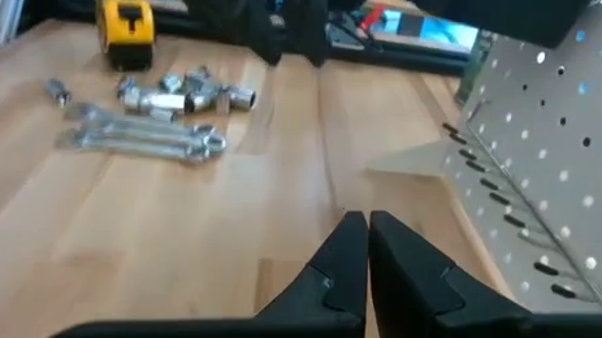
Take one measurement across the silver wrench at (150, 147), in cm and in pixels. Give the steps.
Real size ≈ 12.9 cm
Edges: (58, 137), (207, 154)
Size in pixels = √((207 - 58)² + (154 - 137)²) = 150 px
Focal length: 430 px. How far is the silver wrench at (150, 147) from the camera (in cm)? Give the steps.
Depth = focal length · real size / size in pixels = 430 · 12.9 / 150 = 37.0 cm
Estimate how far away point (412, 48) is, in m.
0.700
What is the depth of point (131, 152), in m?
0.367
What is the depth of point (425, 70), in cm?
67.4
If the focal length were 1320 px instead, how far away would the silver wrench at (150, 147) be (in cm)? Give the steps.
Depth = focal length · real size / size in pixels = 1320 · 12.9 / 150 = 113.5 cm
